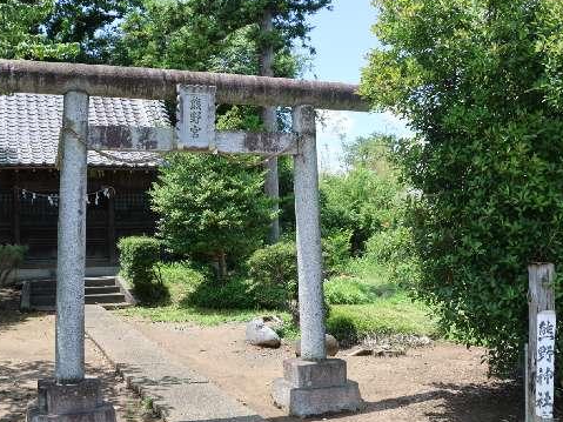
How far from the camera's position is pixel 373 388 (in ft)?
27.1

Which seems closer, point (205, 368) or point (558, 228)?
point (558, 228)

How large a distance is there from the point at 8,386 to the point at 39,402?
254cm

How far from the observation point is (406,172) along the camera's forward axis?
6.99 meters

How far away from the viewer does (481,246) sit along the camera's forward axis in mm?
6320

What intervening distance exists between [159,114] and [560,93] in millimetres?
17285

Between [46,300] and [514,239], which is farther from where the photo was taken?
[46,300]

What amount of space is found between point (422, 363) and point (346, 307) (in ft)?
10.1

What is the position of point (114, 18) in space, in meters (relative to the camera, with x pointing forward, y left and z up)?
(28.03, 7.52, 8.69)

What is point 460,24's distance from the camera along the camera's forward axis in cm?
663

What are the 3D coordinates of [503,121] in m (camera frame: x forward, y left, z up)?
(6.35, -2.18, 0.88)

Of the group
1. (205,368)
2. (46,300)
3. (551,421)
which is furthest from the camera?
(46,300)

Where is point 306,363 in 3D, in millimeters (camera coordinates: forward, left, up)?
(7156, -277, -1733)

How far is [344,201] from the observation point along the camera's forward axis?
25.3 metres

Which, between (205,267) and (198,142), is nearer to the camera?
(198,142)

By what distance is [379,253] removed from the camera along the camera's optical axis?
24.9 feet

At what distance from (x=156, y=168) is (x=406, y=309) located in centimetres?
843

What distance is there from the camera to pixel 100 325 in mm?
12750

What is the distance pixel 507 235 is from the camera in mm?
6200

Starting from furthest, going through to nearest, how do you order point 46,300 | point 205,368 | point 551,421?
point 46,300 > point 205,368 > point 551,421

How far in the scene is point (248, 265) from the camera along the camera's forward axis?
13819 mm

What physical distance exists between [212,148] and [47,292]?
37.9 ft

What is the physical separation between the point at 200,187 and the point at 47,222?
18.9 feet
